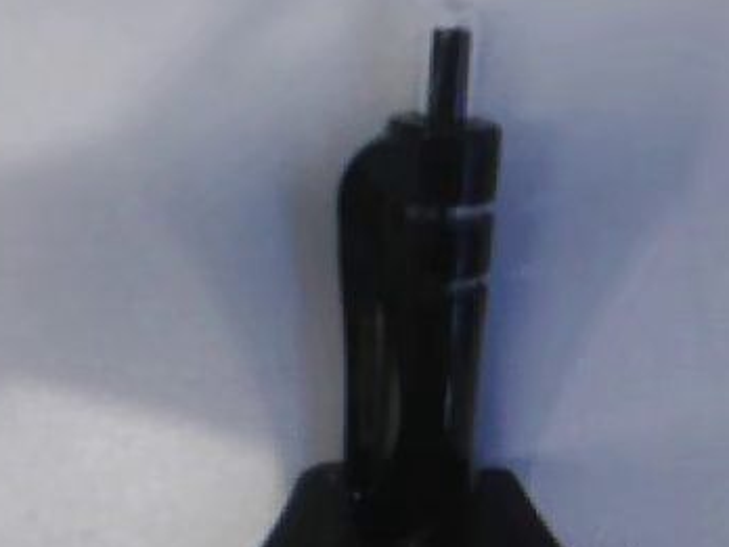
Is the slim black pen at (420, 367) in excess of 5 cm from the lens? Yes.
Is the spot at (606, 529) in excess of 30 cm from the lens? No.
Is the spot at (487, 130) in excess of 23 cm from the lens? No.
Is the spot at (340, 225) in excess of 5.9 cm from the lens? Yes.
Is the spot at (271, 145) in excess of 20 cm from the lens? No.
Is the spot at (160, 403) in excess of 6 cm from the lens? Yes.
Quick one: depth of the spot at (575, 269)? I need it in centimetres. Leave out the unit. 11.5
Depth of the spot at (537, 244) from the viewer? I need it in centimetres. Leave out the unit. 11.4
